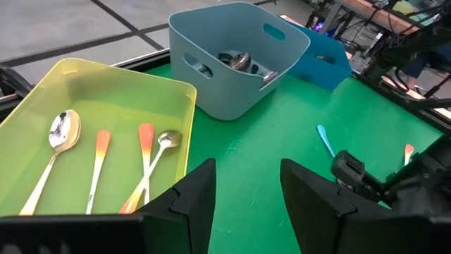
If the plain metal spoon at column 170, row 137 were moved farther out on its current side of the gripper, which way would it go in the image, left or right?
Left.

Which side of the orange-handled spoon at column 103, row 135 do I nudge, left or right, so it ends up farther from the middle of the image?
Right.

